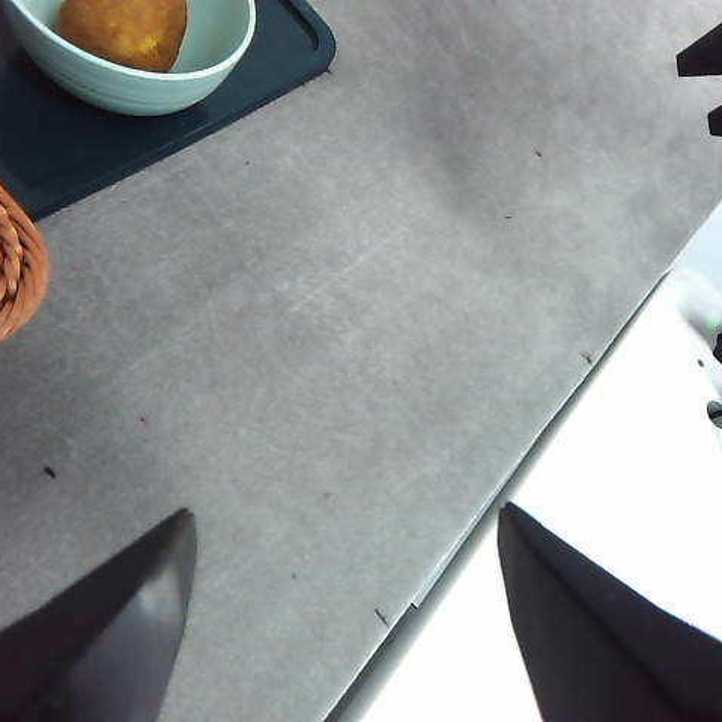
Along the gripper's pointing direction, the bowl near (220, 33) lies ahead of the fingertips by 29.3 cm.
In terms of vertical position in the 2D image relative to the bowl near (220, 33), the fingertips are further down.
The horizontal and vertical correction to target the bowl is 6.9 cm left and 10.6 cm up.
